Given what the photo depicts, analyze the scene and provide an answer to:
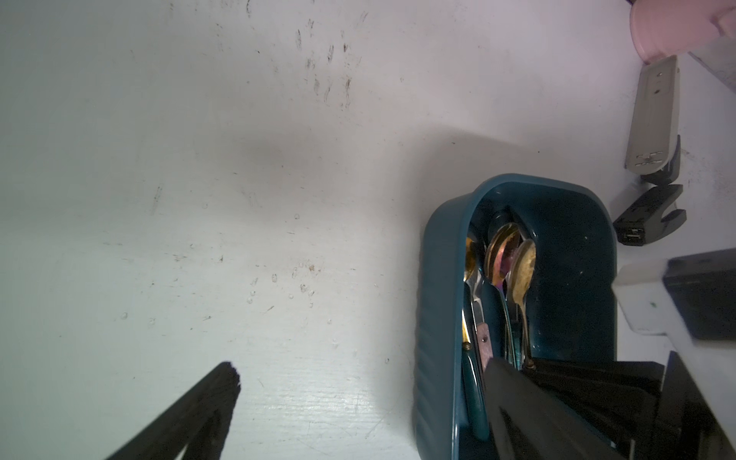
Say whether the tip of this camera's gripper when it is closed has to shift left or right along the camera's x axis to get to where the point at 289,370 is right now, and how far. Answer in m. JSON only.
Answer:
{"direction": "left", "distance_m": 0.055}

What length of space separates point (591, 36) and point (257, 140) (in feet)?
1.388

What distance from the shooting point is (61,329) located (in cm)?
14.9

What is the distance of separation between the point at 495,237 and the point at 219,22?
0.860 feet

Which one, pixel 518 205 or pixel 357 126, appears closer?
pixel 357 126

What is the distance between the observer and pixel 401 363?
22.2 cm

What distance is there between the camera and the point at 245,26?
7.35 inches

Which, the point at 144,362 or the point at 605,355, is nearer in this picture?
the point at 144,362

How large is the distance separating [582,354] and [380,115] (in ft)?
0.886

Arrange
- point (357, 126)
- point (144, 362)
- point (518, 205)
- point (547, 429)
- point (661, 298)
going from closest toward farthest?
point (547, 429), point (661, 298), point (144, 362), point (357, 126), point (518, 205)

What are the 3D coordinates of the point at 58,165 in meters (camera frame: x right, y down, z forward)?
(-0.178, -0.033, 0.150)

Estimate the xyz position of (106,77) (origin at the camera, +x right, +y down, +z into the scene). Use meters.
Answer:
(-0.159, -0.086, 0.159)

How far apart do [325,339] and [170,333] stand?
103 millimetres

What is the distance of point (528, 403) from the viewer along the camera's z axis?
74 mm

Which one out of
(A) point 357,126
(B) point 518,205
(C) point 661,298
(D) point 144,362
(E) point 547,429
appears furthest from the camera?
(B) point 518,205

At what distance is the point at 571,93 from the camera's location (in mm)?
308

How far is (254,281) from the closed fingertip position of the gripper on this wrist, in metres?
0.119

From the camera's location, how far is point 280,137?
0.631 feet

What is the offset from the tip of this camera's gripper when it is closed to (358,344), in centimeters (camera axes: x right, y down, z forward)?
(-0.4, 3.9, 11.4)

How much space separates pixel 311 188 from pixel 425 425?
0.193 metres

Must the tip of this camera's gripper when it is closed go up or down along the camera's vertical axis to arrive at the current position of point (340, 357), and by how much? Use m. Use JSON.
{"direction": "down", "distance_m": 0.047}

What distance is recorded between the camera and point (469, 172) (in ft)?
0.826

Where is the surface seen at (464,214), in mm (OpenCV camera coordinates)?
(65, -8, 168)

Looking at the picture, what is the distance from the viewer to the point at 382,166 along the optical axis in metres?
0.220

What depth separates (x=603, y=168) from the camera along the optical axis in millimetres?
326

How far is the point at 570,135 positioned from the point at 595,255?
15.3 centimetres

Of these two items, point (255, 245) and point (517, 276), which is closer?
point (255, 245)
